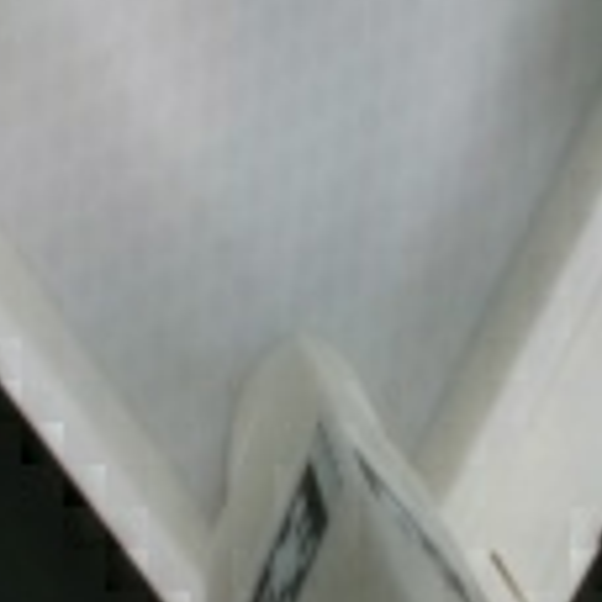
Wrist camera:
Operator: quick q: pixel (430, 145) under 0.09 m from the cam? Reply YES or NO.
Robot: NO
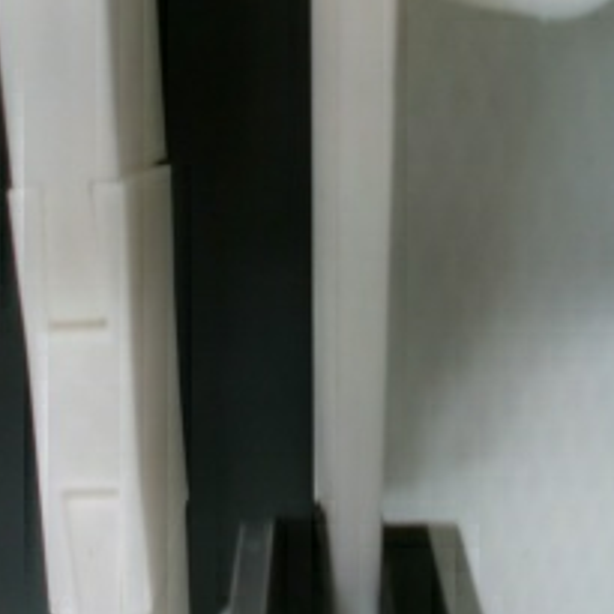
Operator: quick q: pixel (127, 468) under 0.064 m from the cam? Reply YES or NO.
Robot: NO
